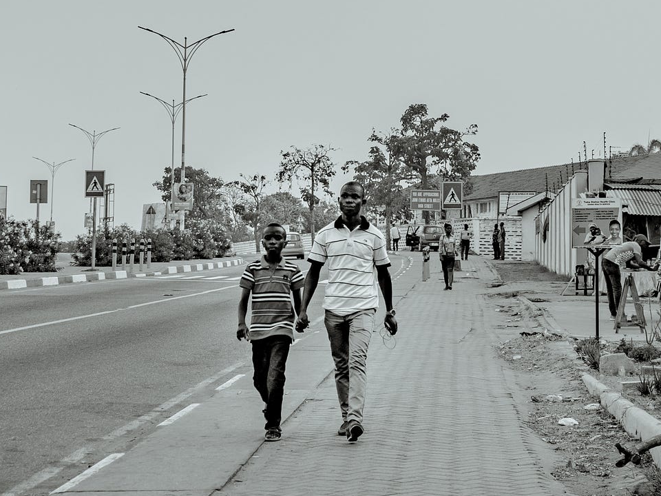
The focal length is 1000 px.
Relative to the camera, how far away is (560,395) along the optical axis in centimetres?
1013

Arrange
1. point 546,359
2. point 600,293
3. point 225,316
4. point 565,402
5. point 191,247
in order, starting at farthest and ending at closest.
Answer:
point 191,247, point 600,293, point 225,316, point 546,359, point 565,402

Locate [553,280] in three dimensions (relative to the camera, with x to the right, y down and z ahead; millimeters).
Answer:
(7357, 1057, 32919)

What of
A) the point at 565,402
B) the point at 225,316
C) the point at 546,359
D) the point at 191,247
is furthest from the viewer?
the point at 191,247

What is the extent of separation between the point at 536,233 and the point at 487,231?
77.4 ft

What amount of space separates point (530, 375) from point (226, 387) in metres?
3.78

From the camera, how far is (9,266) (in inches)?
1235

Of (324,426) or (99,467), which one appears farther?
(324,426)

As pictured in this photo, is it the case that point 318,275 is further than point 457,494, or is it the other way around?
point 318,275

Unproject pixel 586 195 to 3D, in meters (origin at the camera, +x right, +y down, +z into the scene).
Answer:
(5.75, -1.17, 22.53)

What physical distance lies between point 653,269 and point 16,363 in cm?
964

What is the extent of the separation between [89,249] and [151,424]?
34.3m

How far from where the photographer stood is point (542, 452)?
7.32 meters

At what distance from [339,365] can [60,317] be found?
1059 centimetres

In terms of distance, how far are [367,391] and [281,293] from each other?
2.85 m

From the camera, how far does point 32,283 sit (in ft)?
92.1

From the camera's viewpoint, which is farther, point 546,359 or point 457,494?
point 546,359

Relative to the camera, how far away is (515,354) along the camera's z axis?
13672mm

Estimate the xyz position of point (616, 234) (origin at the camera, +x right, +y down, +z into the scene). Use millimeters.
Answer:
(5167, -241, 18084)

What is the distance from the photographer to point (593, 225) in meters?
21.8

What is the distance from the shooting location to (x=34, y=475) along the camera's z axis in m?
6.34

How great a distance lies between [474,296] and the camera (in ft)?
86.0

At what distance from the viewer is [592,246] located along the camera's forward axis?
56.8 ft
